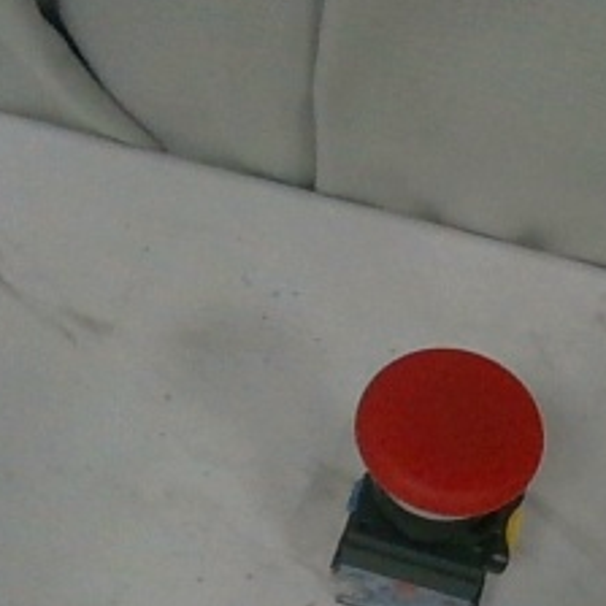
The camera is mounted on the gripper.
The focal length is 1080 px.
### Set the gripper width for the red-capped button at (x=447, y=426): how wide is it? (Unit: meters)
0.037 m

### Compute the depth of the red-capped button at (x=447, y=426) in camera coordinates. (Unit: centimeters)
21.4 cm

